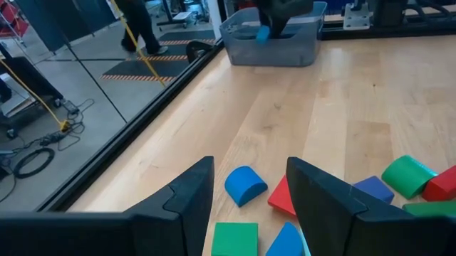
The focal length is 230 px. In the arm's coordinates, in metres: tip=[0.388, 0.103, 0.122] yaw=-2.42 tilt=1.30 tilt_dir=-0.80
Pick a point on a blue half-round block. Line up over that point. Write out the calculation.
Blue half-round block: at (245, 185)
Spot straight below the gripper: below the picture
Error right in the picture ≈ -0.014 m
Error up in the picture ≈ 0.080 m
Picture right, in the arm's axes = (cos(yaw), sin(yaw)) = (cos(-2.42), sin(-2.42)) = (-0.751, -0.661)
Picture up, in the arm's axes = (-sin(yaw), cos(yaw)) = (0.661, -0.751)
Move = error right × picture right + error up × picture up = -0.014 × (-0.751, -0.661) + 0.080 × (0.661, -0.751) = (0.063, -0.051) m
Goal = tip + move = (0.388, 0.103) + (0.063, -0.051) = (0.451, 0.052) m
Length of the move = √(0.063² + (-0.051)²) = 0.081 m
Lined up before moving (within 0.02 m)? 0.081 ≥ 0.02, so no
